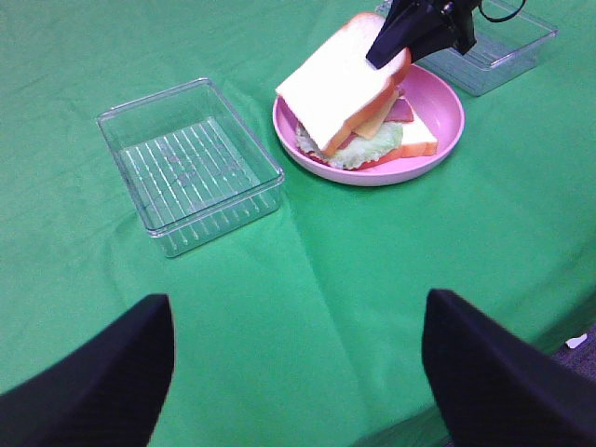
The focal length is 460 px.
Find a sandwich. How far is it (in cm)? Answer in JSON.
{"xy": [358, 123], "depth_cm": 46.7}
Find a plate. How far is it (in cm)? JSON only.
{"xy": [433, 100], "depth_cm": 54.1}
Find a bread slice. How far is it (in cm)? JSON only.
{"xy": [336, 90], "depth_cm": 47.2}
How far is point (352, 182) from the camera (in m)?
0.464
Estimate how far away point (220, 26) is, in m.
0.707
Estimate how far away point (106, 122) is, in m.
0.503
